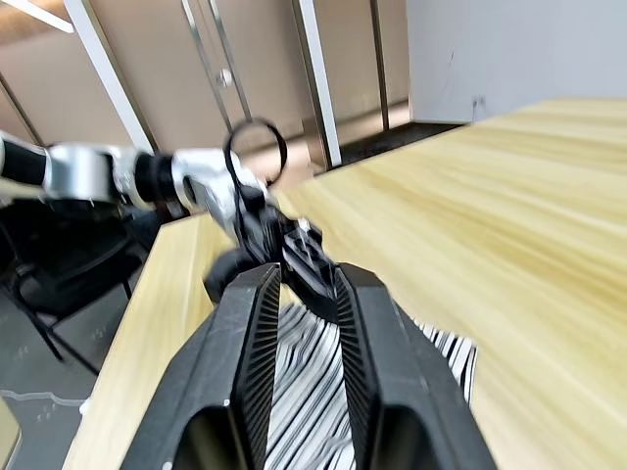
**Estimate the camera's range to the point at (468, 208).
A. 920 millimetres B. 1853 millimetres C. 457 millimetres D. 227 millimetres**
C.

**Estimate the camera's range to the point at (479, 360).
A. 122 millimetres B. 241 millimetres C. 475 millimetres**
B.

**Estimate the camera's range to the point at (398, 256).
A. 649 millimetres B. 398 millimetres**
B.

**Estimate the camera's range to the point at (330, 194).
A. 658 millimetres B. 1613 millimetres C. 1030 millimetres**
A.

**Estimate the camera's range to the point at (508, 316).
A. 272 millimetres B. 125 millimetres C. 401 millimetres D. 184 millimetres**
A.

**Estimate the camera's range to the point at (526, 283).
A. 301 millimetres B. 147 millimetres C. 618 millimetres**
A.

